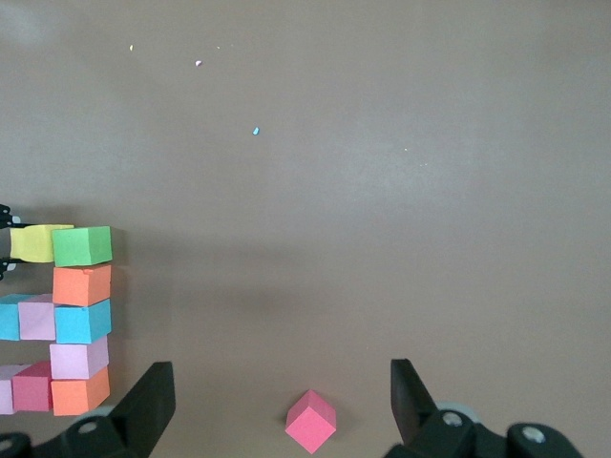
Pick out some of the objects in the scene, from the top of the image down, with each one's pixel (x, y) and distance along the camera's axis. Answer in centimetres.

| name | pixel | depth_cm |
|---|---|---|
| green cube | [73, 247] | 58.2 |
| orange cube | [80, 286] | 58.7 |
| light purple cube | [36, 314] | 60.1 |
| blue cube | [74, 324] | 59.7 |
| blue cube | [10, 330] | 60.6 |
| light purple cube | [68, 361] | 60.3 |
| pink cube | [31, 385] | 61.0 |
| orange cube | [70, 397] | 60.4 |
| pink cube | [311, 421] | 59.1 |

